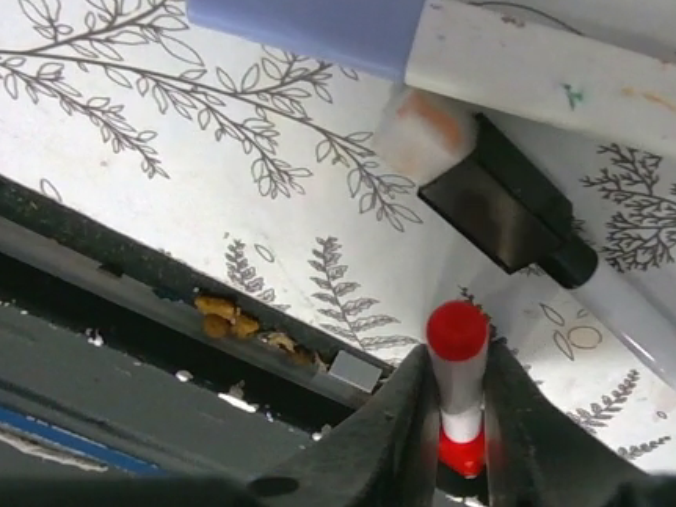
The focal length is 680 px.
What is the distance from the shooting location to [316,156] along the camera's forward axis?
4.74 inches

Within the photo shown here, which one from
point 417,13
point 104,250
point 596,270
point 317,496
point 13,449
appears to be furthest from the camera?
point 13,449

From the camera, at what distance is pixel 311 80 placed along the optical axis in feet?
0.36

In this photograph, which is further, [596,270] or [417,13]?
[596,270]

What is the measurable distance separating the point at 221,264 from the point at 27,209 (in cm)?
6.2

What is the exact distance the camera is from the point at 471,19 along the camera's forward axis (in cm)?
8.9

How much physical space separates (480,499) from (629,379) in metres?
0.08

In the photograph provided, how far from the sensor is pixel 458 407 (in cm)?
13.6

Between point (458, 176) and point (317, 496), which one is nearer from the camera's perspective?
point (317, 496)

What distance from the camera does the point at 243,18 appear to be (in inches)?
3.67

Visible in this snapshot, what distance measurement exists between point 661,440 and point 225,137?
12.1cm

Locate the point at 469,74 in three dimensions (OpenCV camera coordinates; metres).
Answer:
(0.018, -0.024, 0.089)

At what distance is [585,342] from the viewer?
13.6 centimetres

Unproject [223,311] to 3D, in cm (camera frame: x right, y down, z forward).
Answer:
(-2.9, 1.5, 18.6)

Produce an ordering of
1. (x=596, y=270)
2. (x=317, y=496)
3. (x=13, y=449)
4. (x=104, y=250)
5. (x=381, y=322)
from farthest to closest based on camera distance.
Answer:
(x=13, y=449) > (x=104, y=250) > (x=381, y=322) > (x=596, y=270) > (x=317, y=496)

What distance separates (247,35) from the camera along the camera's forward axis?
96 millimetres

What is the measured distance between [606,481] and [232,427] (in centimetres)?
14.1

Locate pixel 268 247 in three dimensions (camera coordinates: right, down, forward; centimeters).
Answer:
(-1.3, -0.1, 14.0)

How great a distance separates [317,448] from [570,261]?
0.167ft

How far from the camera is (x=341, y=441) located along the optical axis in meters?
0.09

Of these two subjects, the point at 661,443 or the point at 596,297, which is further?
the point at 661,443

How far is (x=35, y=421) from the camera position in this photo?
22.2cm
